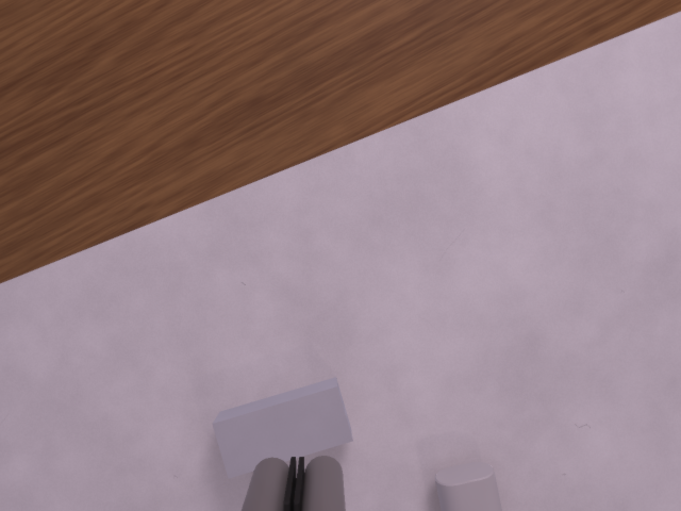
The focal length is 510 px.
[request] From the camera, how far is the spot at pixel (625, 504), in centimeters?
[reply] Looks like 27.2cm.
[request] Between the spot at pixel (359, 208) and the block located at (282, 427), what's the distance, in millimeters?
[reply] Somewhere around 115mm.
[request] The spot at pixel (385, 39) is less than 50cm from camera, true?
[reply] yes
